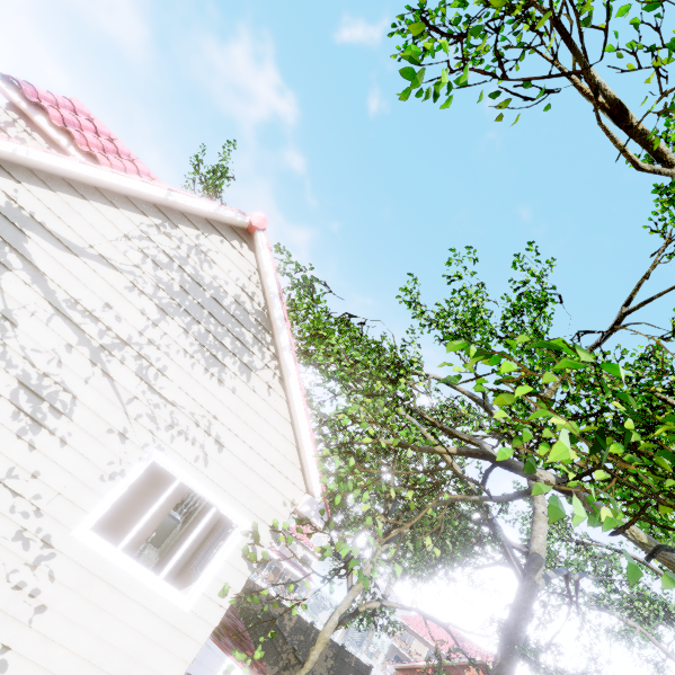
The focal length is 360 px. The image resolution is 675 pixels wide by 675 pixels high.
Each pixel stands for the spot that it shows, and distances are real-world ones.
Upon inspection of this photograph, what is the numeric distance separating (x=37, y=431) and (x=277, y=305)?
153 inches

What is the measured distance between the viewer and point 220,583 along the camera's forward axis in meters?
5.60

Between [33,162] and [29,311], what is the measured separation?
225 cm

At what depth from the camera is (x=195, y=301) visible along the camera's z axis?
6280 millimetres

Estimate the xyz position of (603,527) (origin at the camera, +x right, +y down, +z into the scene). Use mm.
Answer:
(1486, 1064, 1986)

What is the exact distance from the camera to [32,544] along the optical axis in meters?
4.72

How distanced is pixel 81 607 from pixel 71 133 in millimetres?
7163

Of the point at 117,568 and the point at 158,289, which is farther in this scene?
the point at 158,289

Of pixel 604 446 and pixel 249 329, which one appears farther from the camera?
pixel 249 329

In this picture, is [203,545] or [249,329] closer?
[249,329]

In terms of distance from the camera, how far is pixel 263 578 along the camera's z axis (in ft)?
138

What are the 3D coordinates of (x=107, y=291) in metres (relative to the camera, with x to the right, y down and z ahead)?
(-3.59, -0.72, 5.69)

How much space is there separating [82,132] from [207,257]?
3.06 m

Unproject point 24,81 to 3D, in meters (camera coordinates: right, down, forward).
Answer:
(-5.19, -4.24, 6.08)

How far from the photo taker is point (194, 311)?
623 centimetres

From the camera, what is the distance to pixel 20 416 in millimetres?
4933

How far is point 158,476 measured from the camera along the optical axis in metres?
8.09

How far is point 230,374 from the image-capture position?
6294mm

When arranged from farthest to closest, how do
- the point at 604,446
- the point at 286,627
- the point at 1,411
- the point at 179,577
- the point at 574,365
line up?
the point at 286,627
the point at 179,577
the point at 1,411
the point at 574,365
the point at 604,446

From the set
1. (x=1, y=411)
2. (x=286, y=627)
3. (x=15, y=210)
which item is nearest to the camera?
(x=1, y=411)

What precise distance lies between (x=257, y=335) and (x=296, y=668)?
1610 centimetres

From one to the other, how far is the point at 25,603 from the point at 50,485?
4.56ft

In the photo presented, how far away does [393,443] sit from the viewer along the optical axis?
5.91 metres
